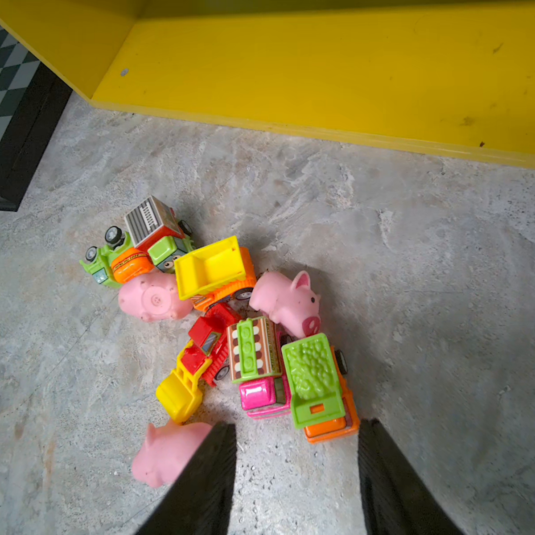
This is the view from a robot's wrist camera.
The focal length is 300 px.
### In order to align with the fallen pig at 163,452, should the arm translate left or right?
My answer: left.

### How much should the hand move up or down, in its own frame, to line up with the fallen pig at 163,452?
Shift 6.8 cm down.

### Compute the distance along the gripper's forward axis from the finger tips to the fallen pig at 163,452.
3.8 cm along the approach axis.

